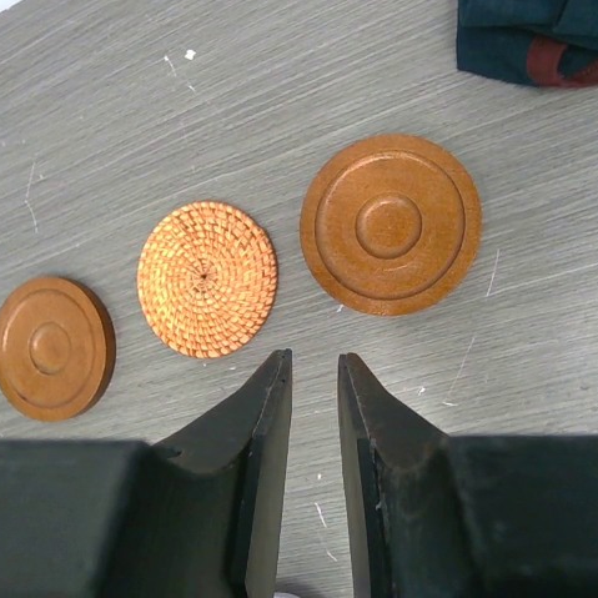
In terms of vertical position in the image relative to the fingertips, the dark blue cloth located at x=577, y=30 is further up.
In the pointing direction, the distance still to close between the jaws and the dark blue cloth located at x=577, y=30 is 6.5 inches.
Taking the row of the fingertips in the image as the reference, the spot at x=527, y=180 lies above it.
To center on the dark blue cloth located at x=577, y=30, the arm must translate right.
